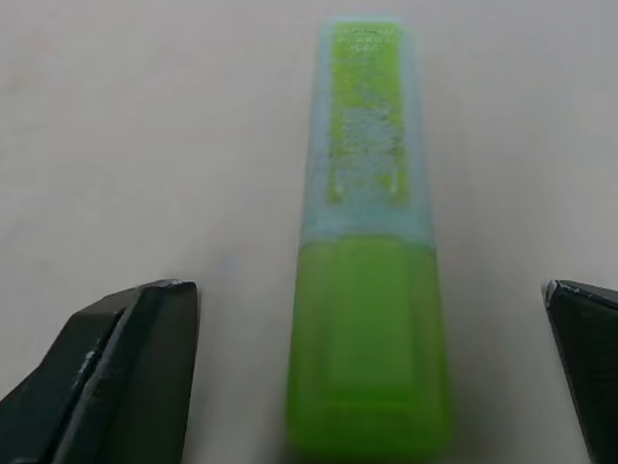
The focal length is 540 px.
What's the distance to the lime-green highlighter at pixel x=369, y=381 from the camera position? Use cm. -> Approx. 7.1 centimeters
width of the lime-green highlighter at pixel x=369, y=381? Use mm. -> Approx. 22 millimeters
